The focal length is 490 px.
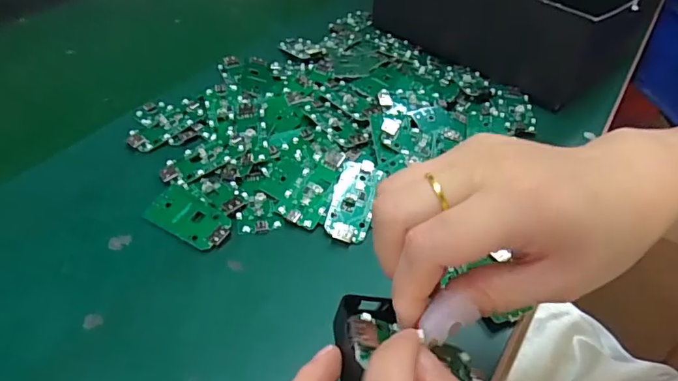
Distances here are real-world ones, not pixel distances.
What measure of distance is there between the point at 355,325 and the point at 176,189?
0.691ft

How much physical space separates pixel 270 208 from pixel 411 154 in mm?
113

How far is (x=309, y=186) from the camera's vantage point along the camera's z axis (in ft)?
1.160

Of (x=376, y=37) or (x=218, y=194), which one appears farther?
(x=376, y=37)

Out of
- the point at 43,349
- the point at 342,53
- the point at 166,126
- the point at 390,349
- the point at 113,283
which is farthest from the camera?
the point at 342,53

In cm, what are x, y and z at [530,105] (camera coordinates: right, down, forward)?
(18.0, -8.0, 46.0)

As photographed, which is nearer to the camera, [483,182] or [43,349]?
[483,182]

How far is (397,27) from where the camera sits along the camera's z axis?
539 millimetres

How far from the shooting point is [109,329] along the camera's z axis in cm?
28.0

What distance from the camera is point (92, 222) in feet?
1.093

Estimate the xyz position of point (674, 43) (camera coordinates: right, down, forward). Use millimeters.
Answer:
(482, -211, 707)

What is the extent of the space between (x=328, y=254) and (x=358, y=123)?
0.127m

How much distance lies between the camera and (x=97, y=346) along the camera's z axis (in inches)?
10.74

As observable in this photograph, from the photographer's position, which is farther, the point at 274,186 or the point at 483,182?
the point at 274,186

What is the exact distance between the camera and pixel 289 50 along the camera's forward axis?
20.07 inches

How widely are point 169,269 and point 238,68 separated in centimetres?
23.6

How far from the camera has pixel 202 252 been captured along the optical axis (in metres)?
0.319

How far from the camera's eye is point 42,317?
283mm

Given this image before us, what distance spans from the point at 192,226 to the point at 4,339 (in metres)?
0.120

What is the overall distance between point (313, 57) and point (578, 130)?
25.6cm

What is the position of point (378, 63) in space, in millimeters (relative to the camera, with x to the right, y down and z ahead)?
(38, -123, 478)

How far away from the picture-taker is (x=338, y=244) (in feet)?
1.088

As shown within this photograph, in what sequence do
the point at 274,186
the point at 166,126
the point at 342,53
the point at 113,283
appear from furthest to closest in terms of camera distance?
1. the point at 342,53
2. the point at 166,126
3. the point at 274,186
4. the point at 113,283
